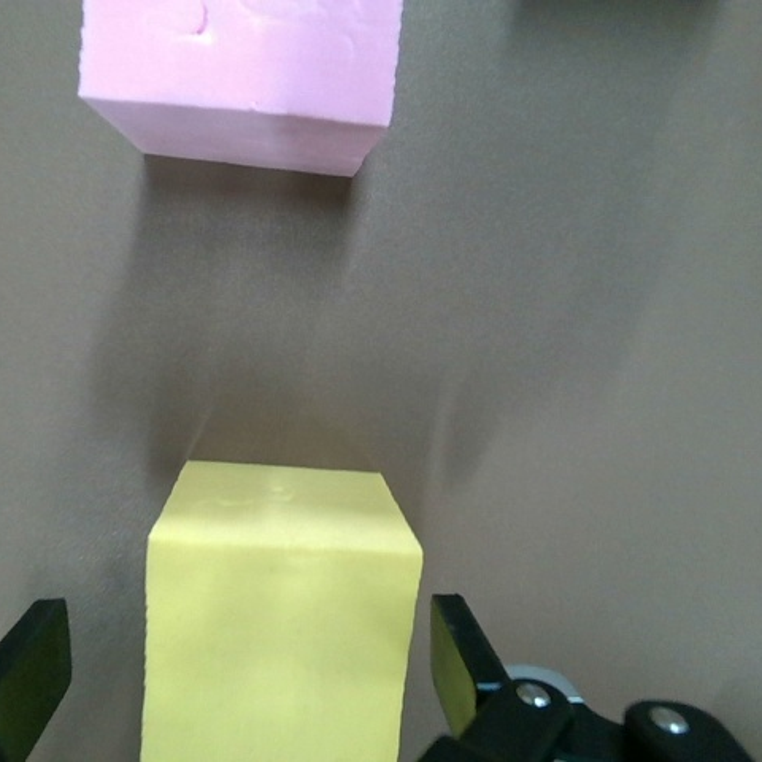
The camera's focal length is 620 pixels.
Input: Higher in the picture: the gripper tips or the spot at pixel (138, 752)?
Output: The gripper tips
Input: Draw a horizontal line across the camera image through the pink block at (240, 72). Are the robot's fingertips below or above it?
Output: Below
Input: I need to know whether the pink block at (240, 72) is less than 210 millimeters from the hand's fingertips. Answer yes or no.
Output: Yes
